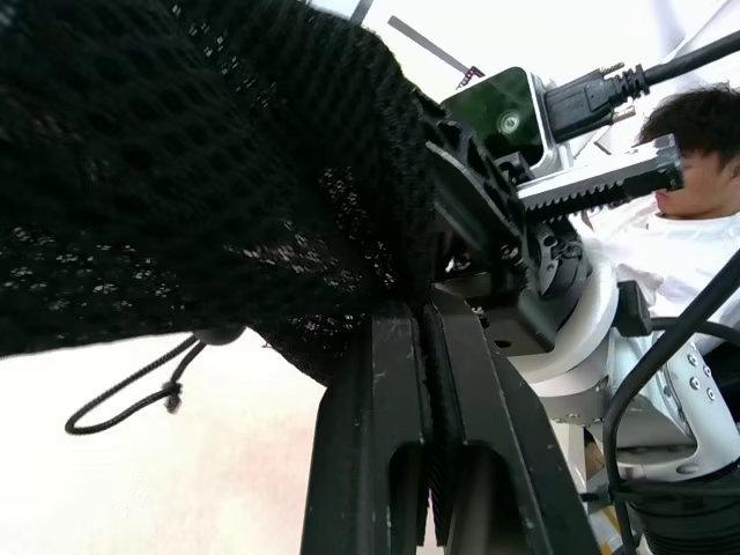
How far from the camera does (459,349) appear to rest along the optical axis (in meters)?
0.070

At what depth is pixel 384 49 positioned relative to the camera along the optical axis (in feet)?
0.272

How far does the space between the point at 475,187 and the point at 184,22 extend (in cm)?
6.5

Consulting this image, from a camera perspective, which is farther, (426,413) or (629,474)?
(629,474)

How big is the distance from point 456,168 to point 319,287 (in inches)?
1.65

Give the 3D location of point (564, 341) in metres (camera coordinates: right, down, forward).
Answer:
(0.062, 0.018, 0.148)

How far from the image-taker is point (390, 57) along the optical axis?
84mm

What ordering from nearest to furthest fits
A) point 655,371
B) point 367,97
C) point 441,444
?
point 441,444
point 367,97
point 655,371

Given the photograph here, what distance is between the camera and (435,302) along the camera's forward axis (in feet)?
0.280

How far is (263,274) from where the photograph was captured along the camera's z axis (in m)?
0.072

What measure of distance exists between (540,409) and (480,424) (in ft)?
0.038

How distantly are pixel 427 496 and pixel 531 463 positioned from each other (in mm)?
14

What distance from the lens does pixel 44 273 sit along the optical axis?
5.9 centimetres

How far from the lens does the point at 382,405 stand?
0.061m

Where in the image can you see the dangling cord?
[126,393]

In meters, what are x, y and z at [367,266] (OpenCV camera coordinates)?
(0.000, -0.004, 0.091)

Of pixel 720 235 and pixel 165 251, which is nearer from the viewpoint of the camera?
pixel 165 251

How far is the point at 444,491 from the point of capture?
62 millimetres

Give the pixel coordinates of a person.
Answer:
[694,197]
